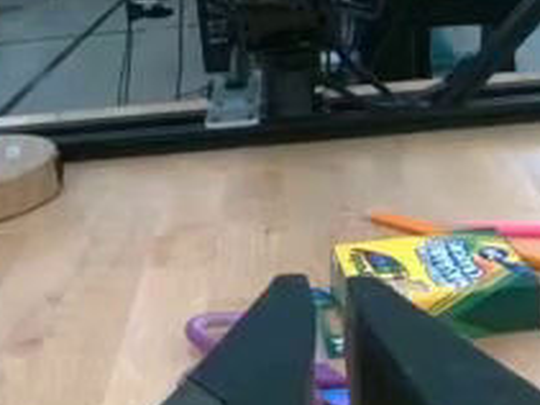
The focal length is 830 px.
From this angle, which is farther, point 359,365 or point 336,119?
point 336,119

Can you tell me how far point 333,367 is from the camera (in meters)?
0.419

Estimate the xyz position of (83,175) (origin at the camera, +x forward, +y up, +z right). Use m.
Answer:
(0.729, 0.024, -0.165)

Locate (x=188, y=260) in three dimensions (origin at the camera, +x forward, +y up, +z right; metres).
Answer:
(0.554, -0.038, -0.055)

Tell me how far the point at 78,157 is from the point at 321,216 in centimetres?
27.7

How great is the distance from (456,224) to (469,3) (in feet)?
1.997

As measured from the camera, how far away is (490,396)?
0.073m

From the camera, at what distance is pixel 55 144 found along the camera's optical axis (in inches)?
27.89

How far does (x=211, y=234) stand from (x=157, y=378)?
0.174 meters

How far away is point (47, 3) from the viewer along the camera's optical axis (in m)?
5.726

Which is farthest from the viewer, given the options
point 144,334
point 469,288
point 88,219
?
point 88,219

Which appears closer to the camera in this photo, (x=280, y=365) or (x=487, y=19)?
(x=280, y=365)

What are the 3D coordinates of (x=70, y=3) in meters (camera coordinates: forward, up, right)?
(5.601, 1.359, -1.368)

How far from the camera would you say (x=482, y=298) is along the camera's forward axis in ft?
1.399

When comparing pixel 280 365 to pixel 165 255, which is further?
pixel 165 255

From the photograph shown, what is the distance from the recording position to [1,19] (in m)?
5.914

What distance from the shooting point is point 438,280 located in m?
0.439

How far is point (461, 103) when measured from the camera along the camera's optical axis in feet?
2.505

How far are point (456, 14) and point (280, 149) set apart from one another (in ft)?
1.565

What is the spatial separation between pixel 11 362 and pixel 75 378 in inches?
1.73

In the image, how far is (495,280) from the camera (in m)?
0.434

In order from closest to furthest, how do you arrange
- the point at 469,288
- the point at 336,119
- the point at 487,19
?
1. the point at 469,288
2. the point at 336,119
3. the point at 487,19

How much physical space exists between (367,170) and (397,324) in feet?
1.949
